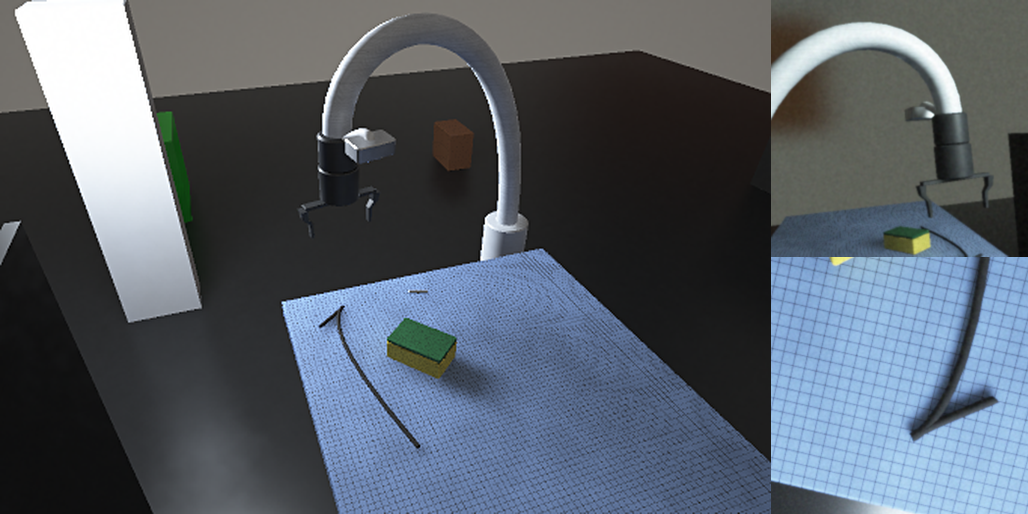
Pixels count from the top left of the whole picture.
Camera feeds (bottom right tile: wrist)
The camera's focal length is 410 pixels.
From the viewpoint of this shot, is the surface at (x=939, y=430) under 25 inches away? Yes.
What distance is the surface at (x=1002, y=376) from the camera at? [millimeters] 291 millimeters from the camera.
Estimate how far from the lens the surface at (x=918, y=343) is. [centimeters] Close to 28.5 centimeters.
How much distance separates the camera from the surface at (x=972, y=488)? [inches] I'd estimate 11.3 inches.
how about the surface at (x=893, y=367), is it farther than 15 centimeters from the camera Yes.
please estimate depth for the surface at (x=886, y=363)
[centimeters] The surface at (x=886, y=363) sits about 28.2 centimeters away.
